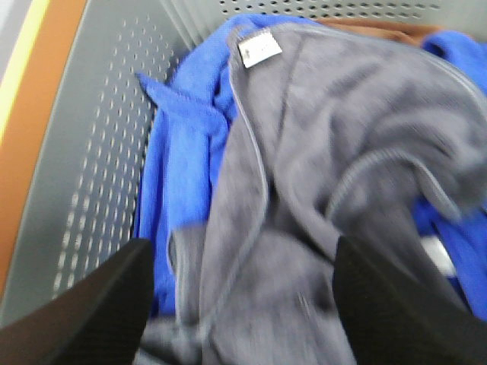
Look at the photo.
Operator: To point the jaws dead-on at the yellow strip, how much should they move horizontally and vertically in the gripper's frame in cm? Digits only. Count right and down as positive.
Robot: (-9.5, -5.4)
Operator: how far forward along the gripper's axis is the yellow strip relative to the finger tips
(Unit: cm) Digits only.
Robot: 6.5
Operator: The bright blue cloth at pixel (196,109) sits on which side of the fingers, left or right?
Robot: left
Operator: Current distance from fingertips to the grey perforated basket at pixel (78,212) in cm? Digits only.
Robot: 12.0
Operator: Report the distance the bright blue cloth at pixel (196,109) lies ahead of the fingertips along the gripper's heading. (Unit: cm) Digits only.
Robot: 15.3
